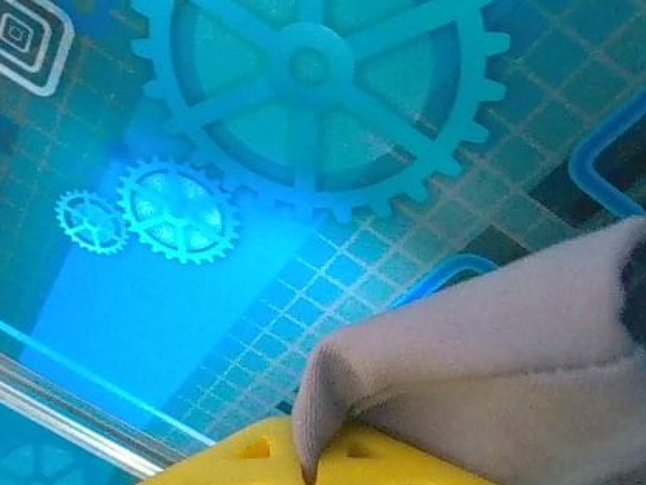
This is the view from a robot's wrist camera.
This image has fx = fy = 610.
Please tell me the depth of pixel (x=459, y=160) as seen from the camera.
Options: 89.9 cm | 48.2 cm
48.2 cm

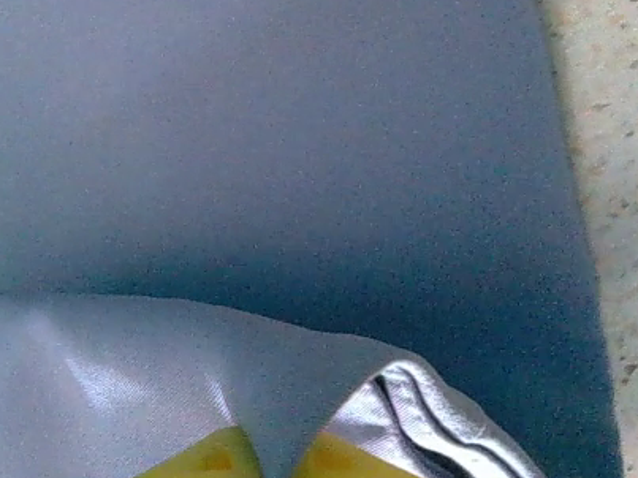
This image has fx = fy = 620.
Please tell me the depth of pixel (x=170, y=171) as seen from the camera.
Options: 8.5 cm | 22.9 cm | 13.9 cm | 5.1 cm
22.9 cm

